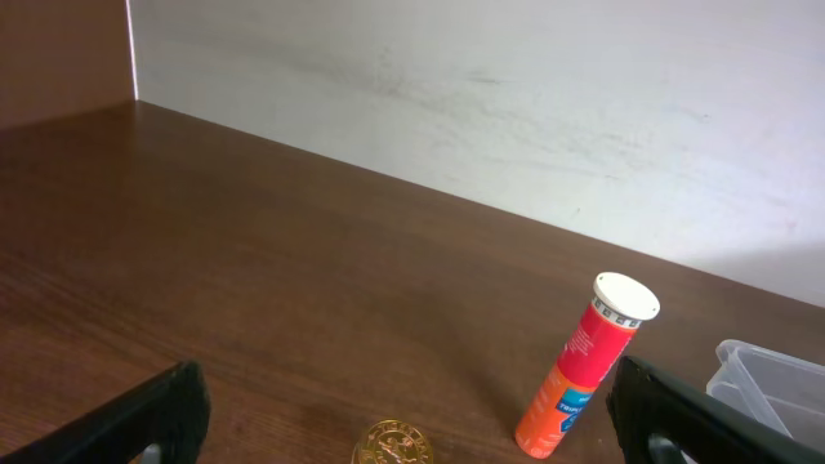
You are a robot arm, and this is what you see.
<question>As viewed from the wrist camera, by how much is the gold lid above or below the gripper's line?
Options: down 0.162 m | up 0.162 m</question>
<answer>down 0.162 m</answer>
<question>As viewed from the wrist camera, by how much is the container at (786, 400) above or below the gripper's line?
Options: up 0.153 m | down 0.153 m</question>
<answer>down 0.153 m</answer>
